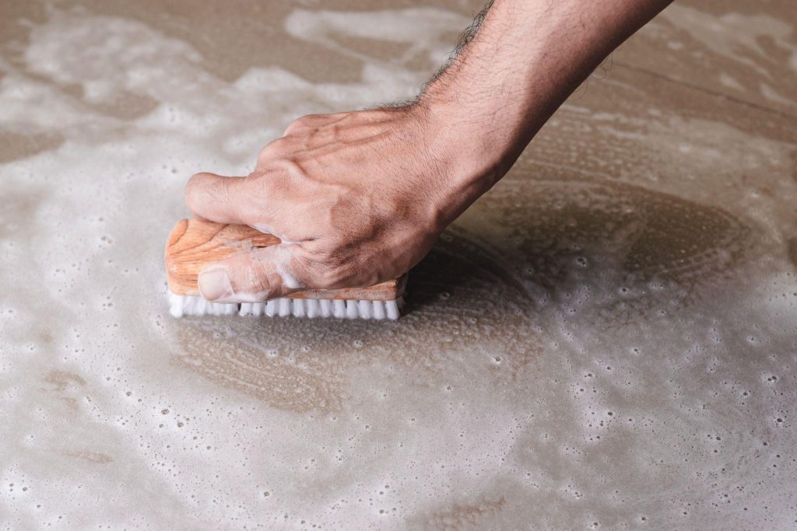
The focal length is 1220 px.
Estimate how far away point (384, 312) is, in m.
0.682
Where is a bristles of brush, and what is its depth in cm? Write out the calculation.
Location: (289, 307)
Edges: (169, 305), (400, 309)
Span in the image = √((400 - 169)² + (309 - 305)²) = 231 px
Physical span ≈ 12.9 cm
Depth = focal length · physical span / span in the image = 1220 · 12.9 / 231 = 68.1 cm
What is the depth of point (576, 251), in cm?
72.0
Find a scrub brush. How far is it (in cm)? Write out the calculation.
Location: (244, 239)
Edges: (165, 256), (397, 312)
Span in the image = √((397 - 165)² + (312 - 256)²) = 239 px
Physical span ≈ 12.9 cm
Depth = focal length · physical span / span in the image = 1220 · 12.9 / 239 = 65.8 cm
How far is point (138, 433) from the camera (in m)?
0.636
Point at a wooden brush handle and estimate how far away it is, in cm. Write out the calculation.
Location: (229, 243)
Edges: (167, 243), (402, 291)
Span in the image = √((402 - 167)² + (291 - 243)²) = 240 px
Physical span ≈ 12.8 cm
Depth = focal length · physical span / span in the image = 1220 · 12.8 / 240 = 65.1 cm
